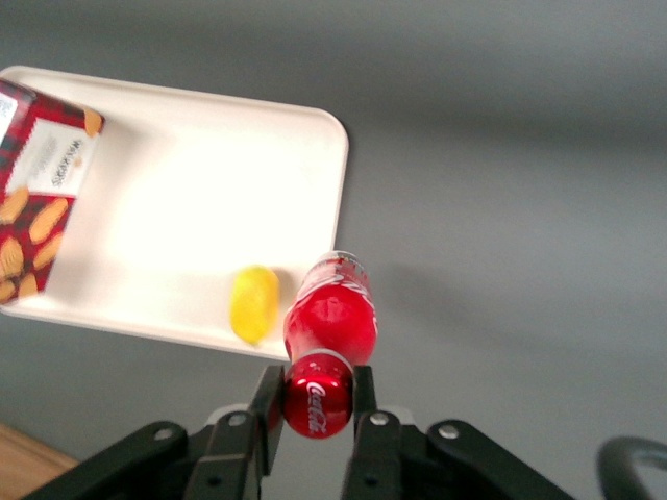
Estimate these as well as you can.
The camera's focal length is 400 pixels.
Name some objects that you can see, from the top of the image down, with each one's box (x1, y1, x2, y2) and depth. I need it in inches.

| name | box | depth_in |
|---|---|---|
| white tray | [0, 67, 348, 359] | 17.1 |
| red snack box | [0, 78, 104, 303] | 14.5 |
| yellow lemon | [229, 266, 279, 344] | 15.6 |

